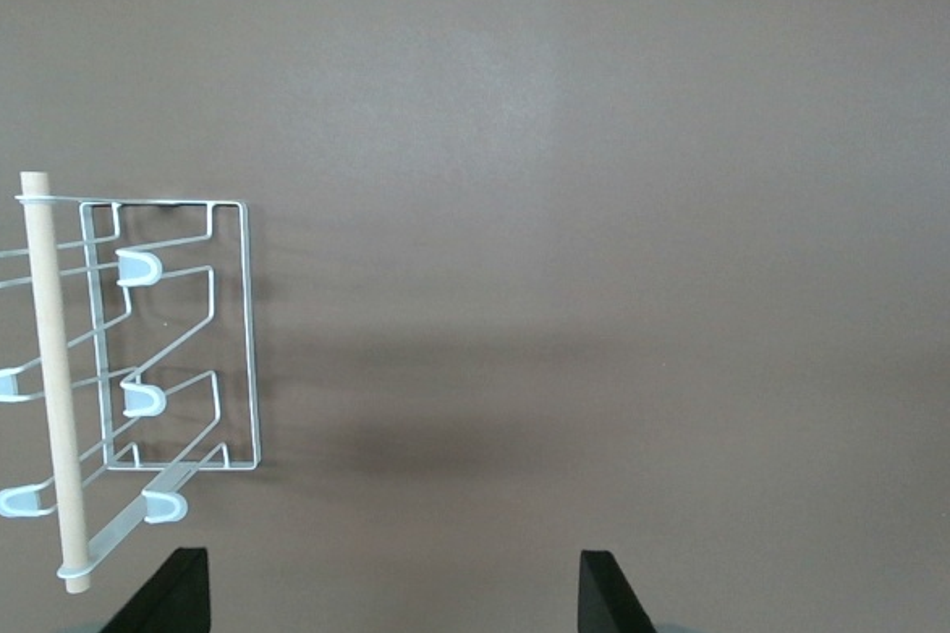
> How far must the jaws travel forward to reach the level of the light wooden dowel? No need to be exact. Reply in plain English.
Roughly 19cm ahead of the tips.
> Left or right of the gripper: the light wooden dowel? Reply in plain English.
Left!
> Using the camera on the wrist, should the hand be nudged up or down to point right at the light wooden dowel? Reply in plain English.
Up, in the image.
